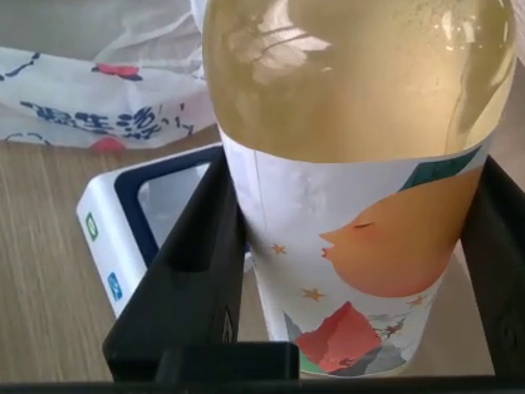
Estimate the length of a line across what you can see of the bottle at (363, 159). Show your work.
Actual span ≈ 5.3 cm
Endpoints: (227, 159), (484, 159)
Apparent span = 484 - 227 = 257 px
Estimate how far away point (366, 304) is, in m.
0.109
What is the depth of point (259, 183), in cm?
8.4
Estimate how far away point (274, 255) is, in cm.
10.0
